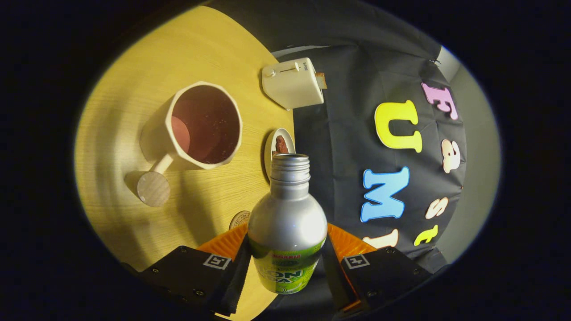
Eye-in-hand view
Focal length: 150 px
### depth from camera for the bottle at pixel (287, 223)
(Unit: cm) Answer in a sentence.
The bottle at pixel (287, 223) sits 8.9 cm from the camera.

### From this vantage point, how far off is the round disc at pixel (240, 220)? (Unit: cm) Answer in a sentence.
Relative to the camera, the round disc at pixel (240, 220) sits at a depth of 26.1 cm.

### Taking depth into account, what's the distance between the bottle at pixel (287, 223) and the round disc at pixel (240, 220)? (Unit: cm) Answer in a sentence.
The Euclidean distance from the bottle at pixel (287, 223) to the round disc at pixel (240, 220) measures 21.3 cm.

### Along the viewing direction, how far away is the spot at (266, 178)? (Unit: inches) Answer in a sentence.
The spot at (266, 178) has a depth from the camera of 14.9 in.

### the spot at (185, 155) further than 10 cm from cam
No.

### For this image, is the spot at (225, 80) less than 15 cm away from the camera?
No.

